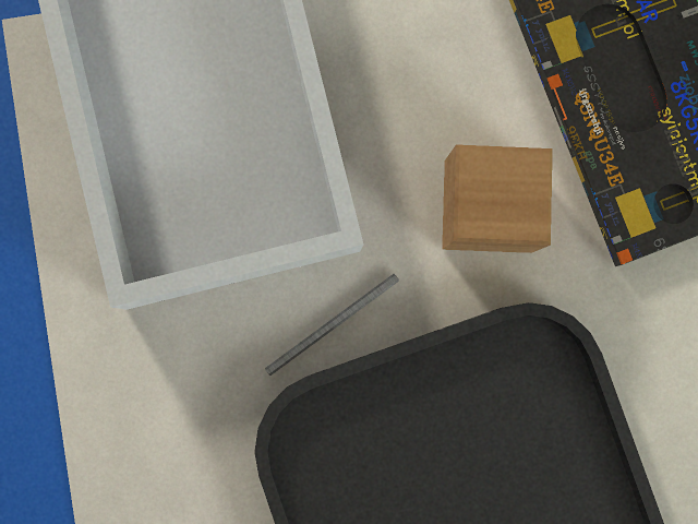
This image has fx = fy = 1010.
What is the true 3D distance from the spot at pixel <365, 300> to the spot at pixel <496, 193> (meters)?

0.073

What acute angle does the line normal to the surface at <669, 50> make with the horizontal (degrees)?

90

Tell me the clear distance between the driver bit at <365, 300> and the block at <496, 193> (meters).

0.023

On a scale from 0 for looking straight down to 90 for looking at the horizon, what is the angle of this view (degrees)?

5

